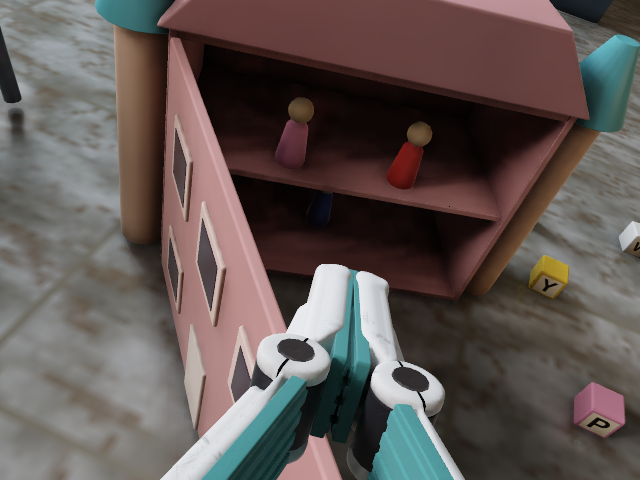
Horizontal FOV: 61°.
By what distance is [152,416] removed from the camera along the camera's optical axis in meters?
0.480

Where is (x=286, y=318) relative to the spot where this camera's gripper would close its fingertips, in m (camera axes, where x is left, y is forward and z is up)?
(0.044, 0.418, -0.060)

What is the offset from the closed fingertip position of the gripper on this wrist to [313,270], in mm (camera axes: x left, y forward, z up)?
(15, 466, -10)

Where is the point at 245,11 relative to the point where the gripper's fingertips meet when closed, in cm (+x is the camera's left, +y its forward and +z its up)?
(6.4, 23.8, 19.9)

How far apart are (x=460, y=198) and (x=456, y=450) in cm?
25.6

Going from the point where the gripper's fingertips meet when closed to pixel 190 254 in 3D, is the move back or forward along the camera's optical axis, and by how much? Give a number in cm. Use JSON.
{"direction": "forward", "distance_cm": 25.4}

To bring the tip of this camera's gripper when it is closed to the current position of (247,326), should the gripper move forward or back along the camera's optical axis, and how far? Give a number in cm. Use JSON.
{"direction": "forward", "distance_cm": 11.6}

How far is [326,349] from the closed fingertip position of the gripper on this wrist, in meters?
0.036

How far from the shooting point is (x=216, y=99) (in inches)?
23.74

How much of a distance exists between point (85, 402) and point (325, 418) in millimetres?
413

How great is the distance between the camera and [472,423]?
55.1cm

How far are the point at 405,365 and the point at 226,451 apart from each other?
0.053 metres

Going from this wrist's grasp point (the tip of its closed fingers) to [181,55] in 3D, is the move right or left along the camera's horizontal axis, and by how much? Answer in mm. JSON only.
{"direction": "left", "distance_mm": 111}

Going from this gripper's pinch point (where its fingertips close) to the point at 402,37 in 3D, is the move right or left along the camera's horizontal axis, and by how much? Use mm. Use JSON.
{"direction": "right", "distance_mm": 57}

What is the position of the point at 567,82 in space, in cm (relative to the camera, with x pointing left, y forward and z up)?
(-20.8, 45.2, 13.2)

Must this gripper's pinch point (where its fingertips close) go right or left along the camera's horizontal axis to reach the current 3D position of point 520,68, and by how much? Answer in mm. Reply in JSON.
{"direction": "right", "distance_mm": 157}

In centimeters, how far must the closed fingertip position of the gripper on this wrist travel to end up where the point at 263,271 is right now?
10.8

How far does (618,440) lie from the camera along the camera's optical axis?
0.578 m

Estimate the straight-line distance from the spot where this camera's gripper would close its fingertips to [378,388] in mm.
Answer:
52

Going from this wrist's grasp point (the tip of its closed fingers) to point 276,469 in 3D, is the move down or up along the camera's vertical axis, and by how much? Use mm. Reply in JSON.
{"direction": "down", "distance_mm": 23}
